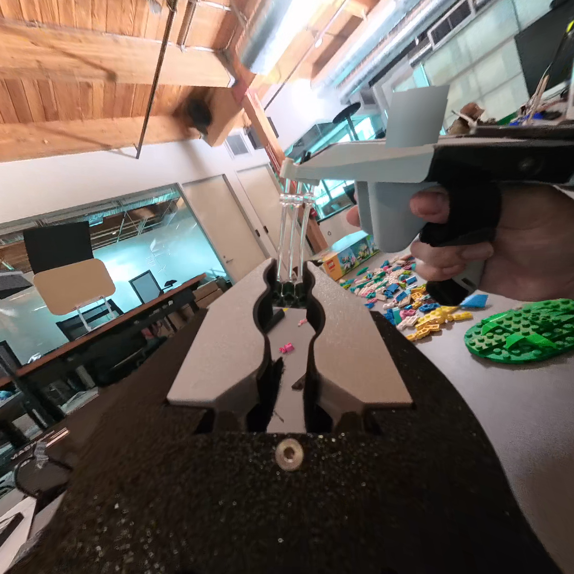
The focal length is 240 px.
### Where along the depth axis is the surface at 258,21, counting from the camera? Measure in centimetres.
About 231.3 cm

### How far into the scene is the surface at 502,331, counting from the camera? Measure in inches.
About 8.2 in

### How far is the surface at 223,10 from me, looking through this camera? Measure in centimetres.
About 282.1 cm

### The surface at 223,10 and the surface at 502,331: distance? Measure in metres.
About 4.295 m

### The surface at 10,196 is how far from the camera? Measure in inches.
About 109.8 in

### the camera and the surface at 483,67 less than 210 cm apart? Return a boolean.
False

